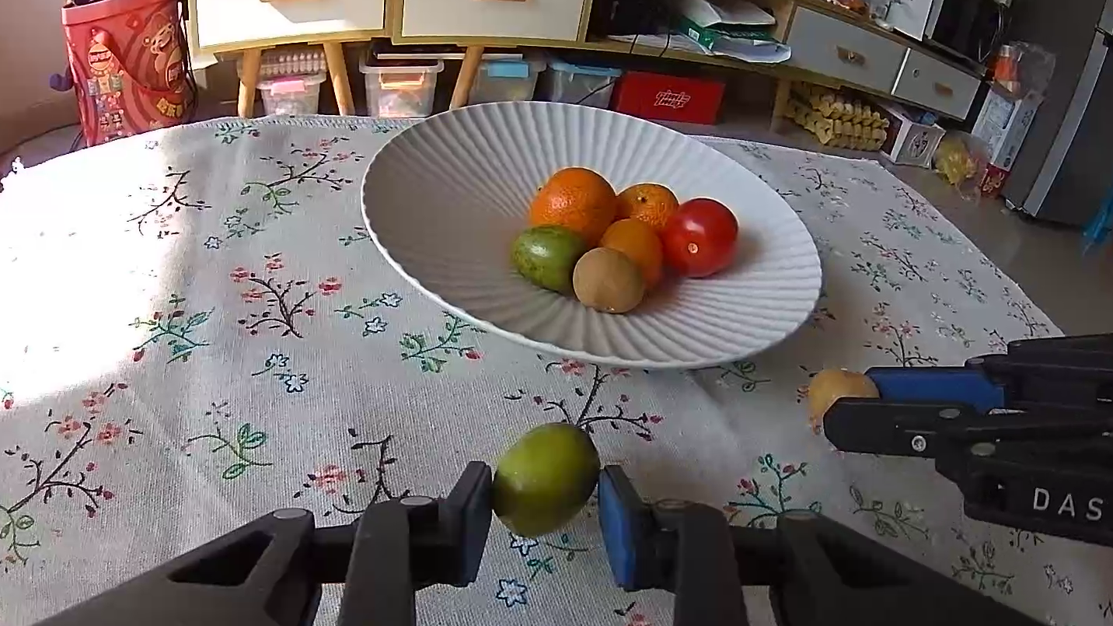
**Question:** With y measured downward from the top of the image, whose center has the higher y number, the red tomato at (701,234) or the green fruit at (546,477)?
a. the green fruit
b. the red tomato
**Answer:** a.

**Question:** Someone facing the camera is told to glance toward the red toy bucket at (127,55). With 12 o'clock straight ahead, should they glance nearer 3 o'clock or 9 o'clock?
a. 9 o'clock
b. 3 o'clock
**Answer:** b.

